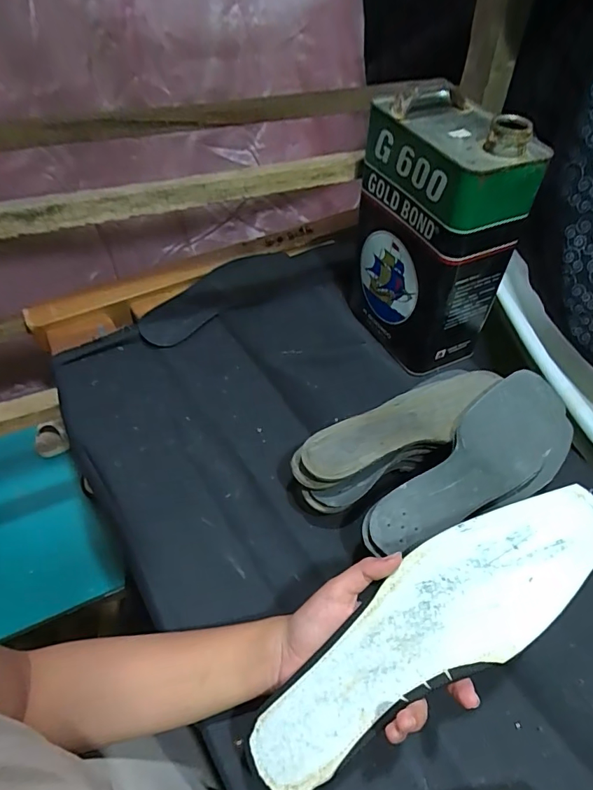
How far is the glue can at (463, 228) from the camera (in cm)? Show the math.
Opposite edges: (515, 114), (410, 372)
Real size ≈ 31.4 cm
Apparent size = sqrt((515 - 410)^2 + (372 - 114)^2) = 279 px
Focal length ≈ 460 px
Distance from the camera = focal length * real size / apparent size = 460 * 31.4 / 279 = 51.8 cm
